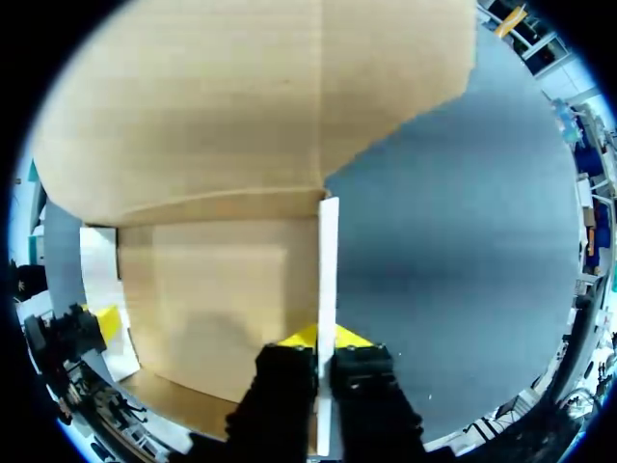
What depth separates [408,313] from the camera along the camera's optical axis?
11.2 cm

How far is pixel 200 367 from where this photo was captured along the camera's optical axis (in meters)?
0.12

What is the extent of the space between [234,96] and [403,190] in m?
0.13

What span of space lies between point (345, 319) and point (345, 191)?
73mm

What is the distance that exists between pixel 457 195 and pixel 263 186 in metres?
0.12

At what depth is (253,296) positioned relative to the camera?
0.11 meters

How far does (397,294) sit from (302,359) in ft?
0.22

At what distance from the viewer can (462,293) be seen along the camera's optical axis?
0.11m

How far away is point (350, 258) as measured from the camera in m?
0.11

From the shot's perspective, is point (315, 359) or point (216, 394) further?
point (216, 394)

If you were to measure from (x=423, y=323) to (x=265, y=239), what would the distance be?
11.1 centimetres

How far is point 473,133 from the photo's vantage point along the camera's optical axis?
108 millimetres

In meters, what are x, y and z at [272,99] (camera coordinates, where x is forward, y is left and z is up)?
(0.106, 0.034, 0.099)

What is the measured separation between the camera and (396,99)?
106mm

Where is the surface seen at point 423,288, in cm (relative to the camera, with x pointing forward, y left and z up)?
(11.1, -6.2, -2.5)

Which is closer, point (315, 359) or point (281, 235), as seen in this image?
point (315, 359)

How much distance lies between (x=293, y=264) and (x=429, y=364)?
0.12 metres

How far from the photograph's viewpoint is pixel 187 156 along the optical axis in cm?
10.7

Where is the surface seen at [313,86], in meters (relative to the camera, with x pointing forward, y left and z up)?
(0.105, 0.006, 0.110)

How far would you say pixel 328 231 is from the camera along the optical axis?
0.232ft
